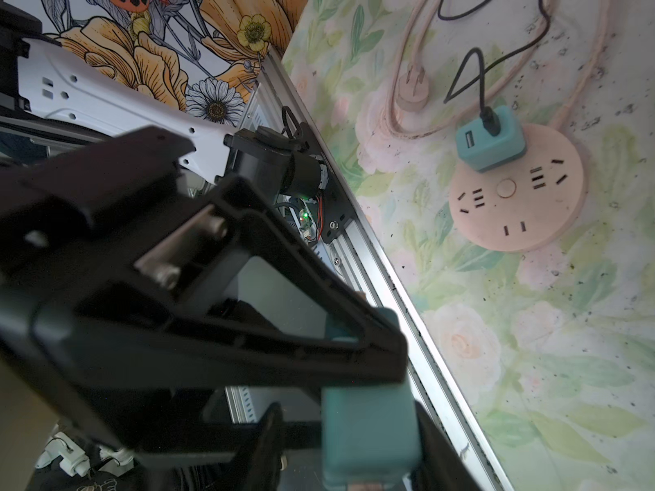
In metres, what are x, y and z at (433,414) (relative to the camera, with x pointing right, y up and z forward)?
(0.121, -0.180, 0.297)

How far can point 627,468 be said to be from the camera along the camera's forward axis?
0.598ft

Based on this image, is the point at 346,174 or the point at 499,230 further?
the point at 346,174

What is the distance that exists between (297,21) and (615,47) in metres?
0.529

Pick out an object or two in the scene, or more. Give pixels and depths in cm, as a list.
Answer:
- round pink socket board (491,225): 23.6 cm

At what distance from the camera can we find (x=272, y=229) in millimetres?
90

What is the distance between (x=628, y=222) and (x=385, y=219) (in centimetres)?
22.1

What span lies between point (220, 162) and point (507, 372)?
1.228 ft

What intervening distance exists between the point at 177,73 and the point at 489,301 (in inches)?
25.40

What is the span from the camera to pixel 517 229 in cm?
22.0

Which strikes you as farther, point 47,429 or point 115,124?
point 115,124

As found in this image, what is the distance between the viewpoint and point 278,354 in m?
0.068

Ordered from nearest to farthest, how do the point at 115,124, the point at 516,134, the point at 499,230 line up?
1. the point at 516,134
2. the point at 499,230
3. the point at 115,124

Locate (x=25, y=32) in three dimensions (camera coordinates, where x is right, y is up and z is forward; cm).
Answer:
(-28.4, 18.9, 29.1)

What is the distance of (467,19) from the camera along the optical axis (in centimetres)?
28.9

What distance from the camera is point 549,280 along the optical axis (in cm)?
22.4

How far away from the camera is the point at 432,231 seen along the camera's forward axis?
306mm

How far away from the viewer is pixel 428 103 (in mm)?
317
